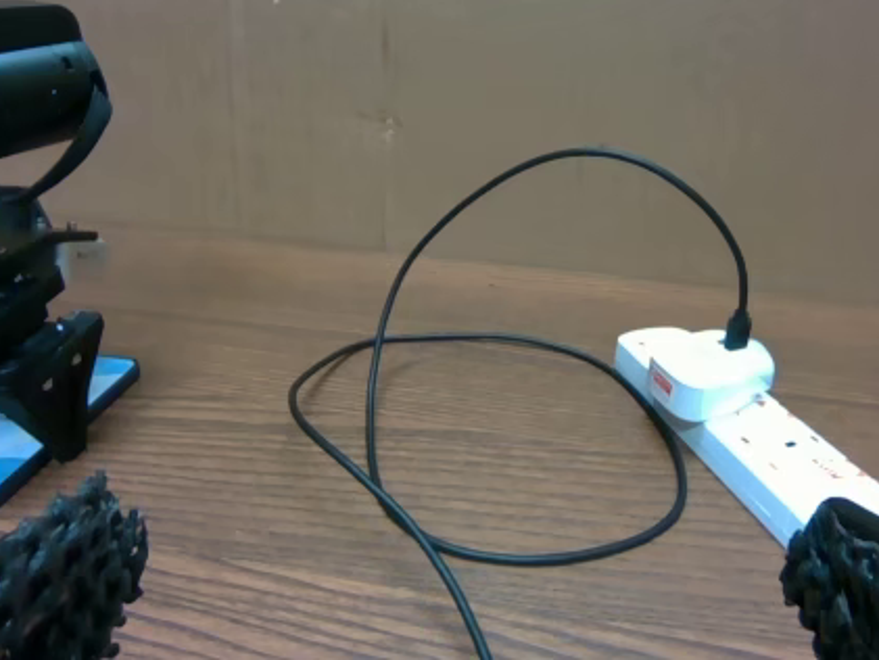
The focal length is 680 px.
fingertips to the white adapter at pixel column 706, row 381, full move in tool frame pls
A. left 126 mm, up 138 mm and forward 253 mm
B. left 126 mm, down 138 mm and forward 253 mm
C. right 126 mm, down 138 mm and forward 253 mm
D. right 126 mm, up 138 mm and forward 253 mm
C.
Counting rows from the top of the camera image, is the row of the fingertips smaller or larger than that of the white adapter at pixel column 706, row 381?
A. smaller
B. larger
B.
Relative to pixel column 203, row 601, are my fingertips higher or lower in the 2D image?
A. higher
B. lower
A.
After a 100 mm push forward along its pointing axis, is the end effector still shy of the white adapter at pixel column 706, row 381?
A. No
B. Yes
B.
